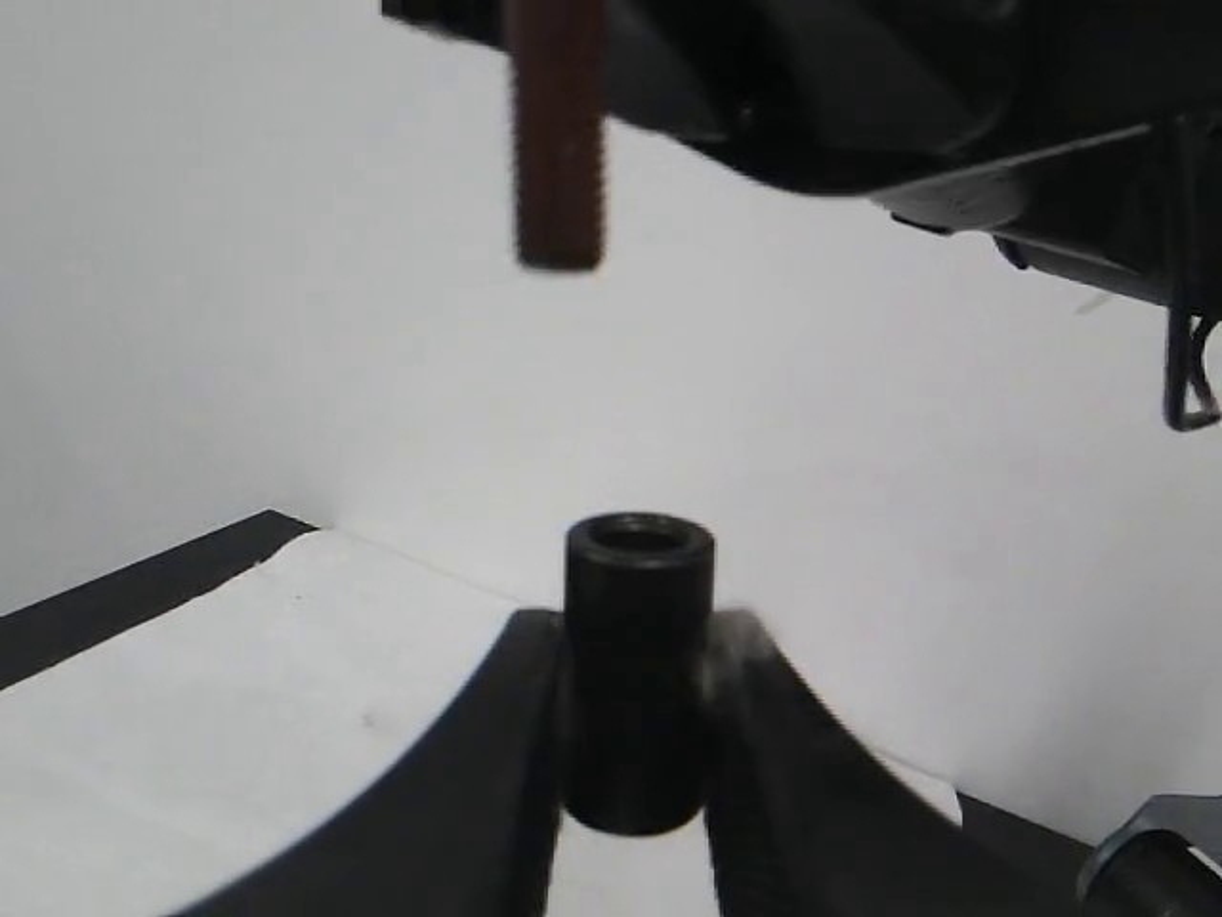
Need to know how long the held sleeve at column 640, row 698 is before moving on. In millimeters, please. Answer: It measures roughly 35 mm.
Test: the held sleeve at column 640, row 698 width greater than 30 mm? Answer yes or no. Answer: no
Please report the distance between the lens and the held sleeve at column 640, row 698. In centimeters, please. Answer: Estimated at 10.1 cm.
